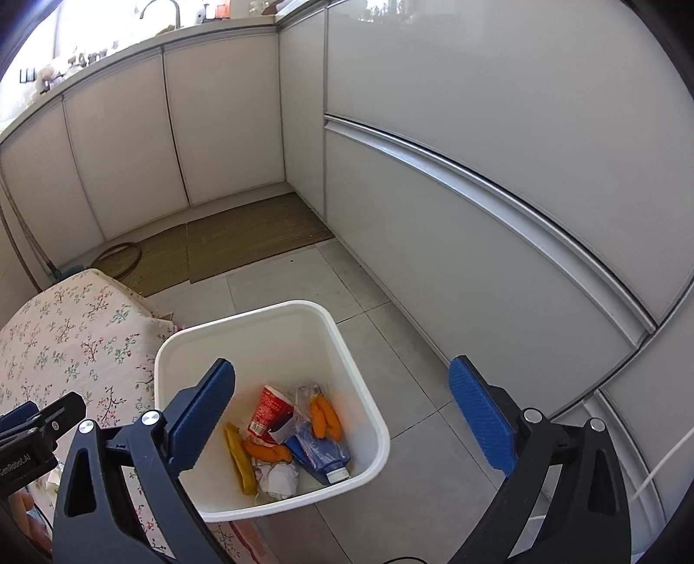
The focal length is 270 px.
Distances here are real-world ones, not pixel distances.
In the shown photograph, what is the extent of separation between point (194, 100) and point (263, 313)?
83.3cm

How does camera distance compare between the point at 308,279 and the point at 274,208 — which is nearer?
the point at 308,279

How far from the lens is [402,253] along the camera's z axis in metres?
0.49

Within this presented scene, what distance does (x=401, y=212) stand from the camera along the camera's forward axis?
1.476 ft

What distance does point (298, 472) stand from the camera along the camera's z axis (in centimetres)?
37.3

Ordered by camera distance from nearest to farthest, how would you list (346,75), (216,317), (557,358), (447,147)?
(557,358)
(447,147)
(346,75)
(216,317)

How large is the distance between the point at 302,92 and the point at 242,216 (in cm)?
53.3

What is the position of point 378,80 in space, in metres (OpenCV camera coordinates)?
(0.062, -0.356, 0.357)

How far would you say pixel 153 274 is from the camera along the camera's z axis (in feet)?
2.43

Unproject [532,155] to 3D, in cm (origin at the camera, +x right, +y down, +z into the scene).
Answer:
(20.1, -13.8, 20.3)

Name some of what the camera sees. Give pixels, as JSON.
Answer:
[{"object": "faucet", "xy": [178, 14]}, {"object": "bin", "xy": [325, 362]}, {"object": "counter", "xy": [143, 44]}]

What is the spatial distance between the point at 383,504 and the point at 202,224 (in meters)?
1.06

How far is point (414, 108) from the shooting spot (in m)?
0.32

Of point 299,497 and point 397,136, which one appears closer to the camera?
point 299,497

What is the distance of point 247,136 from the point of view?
2.702 ft

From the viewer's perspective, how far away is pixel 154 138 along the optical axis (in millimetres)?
640

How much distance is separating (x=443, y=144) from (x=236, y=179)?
0.85 m

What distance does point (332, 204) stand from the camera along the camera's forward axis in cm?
70.4
